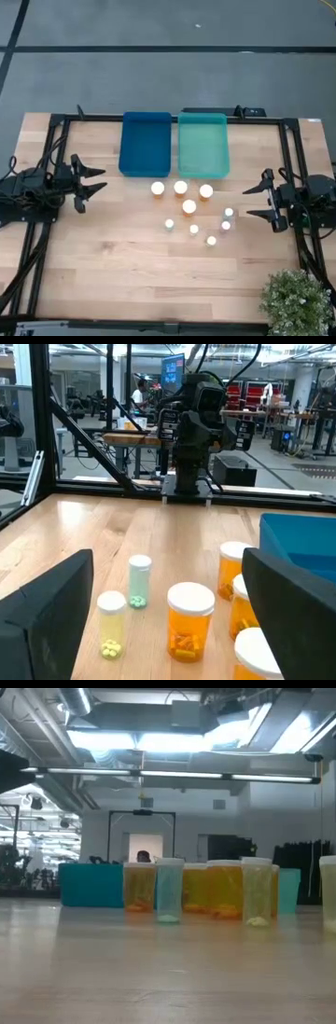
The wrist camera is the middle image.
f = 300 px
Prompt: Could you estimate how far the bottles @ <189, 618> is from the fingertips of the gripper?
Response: around 0.179 meters

